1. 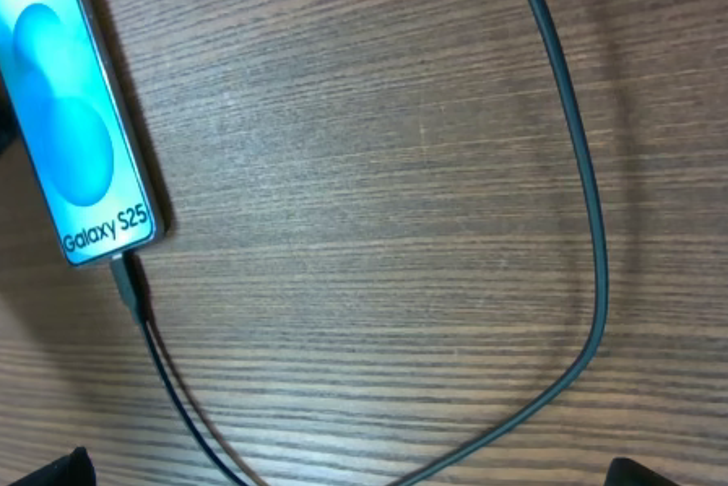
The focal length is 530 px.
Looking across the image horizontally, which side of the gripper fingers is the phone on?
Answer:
Left
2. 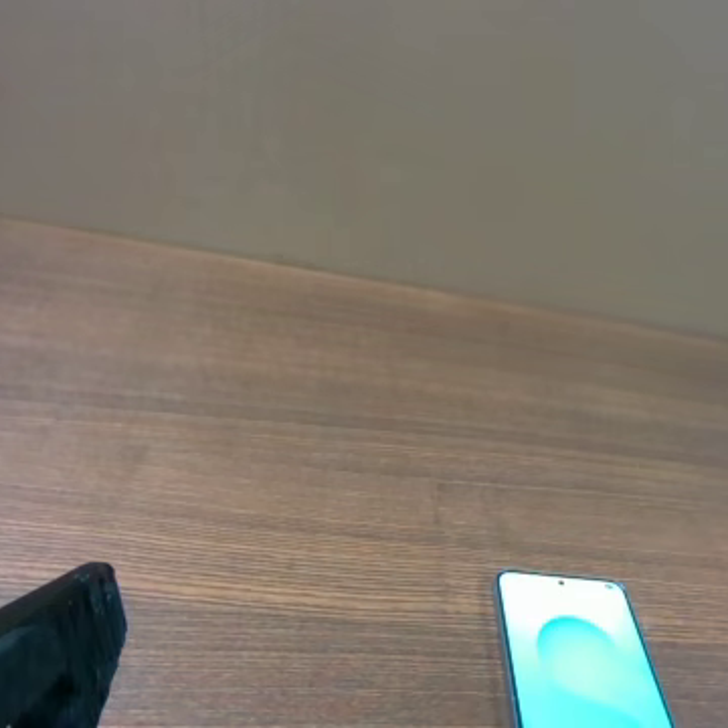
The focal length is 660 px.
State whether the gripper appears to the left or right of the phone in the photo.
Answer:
Left
